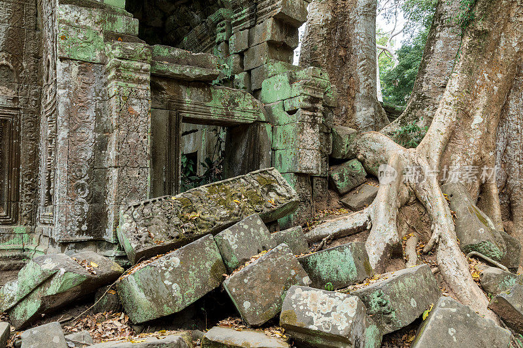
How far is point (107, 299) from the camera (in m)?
3.627
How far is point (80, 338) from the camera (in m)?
3.039
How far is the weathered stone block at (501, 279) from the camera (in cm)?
376.0
